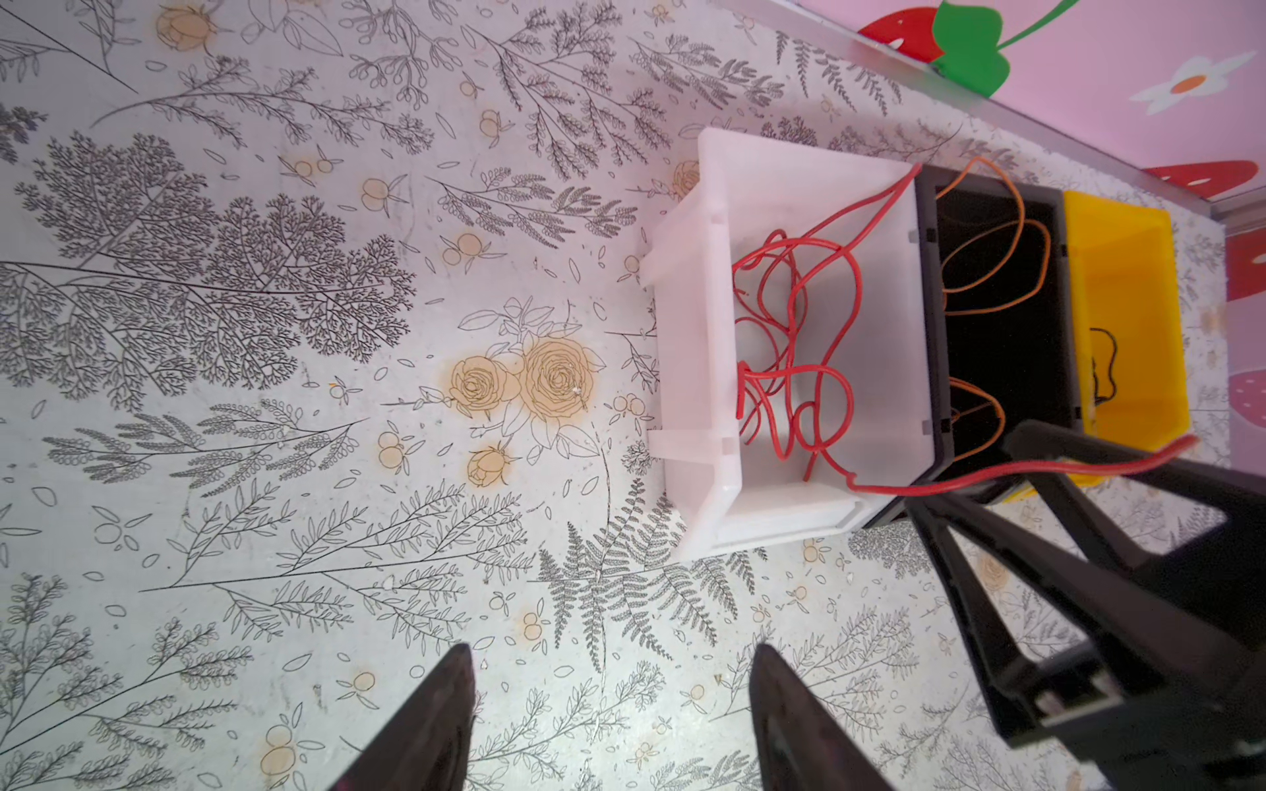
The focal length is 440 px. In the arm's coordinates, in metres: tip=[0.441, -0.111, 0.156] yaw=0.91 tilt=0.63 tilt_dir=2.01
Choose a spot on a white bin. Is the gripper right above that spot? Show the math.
White bin: at (771, 185)
Spot straight below the gripper: (522, 544)
Gap right in the picture ≈ 0.105 m
Gap up in the picture ≈ 0.163 m
Picture right, in the arm's axes = (cos(yaw), sin(yaw)) = (cos(0.91), sin(0.91)) = (0.614, 0.790)
Picture up, in the arm's axes = (-sin(yaw), cos(yaw)) = (-0.790, 0.614)
Move = gap right * picture right + gap up * picture up = 0.105 * (0.614, 0.790) + 0.163 * (-0.790, 0.614) = (-0.064, 0.183) m
Target = tip + move = (0.441, -0.111) + (-0.064, 0.183) = (0.377, 0.072) m
Length of the move = sqrt((-0.064)^2 + 0.183^2) = 0.194 m
Lined up (within 0.02 m)? 0.194 >= 0.02, so no
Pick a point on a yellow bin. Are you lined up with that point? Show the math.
Yellow bin: at (1123, 270)
Spot straight below the gripper: (522, 544)
Gap right in the picture ≈ 0.398 m
Gap up in the picture ≈ 0.161 m
Picture right, in the arm's axes = (cos(yaw), sin(yaw)) = (cos(0.91), sin(0.91)) = (0.614, 0.790)
Picture up, in the arm's axes = (-sin(yaw), cos(yaw)) = (-0.790, 0.614)
Move = gap right * picture right + gap up * picture up = 0.398 * (0.614, 0.790) + 0.161 * (-0.790, 0.614) = (0.117, 0.413) m
Target = tip + move = (0.441, -0.111) + (0.117, 0.413) = (0.558, 0.302) m
Length of the move = sqrt(0.117^2 + 0.413^2) = 0.429 m
Lined up (within 0.02 m)? 0.429 >= 0.02, so no
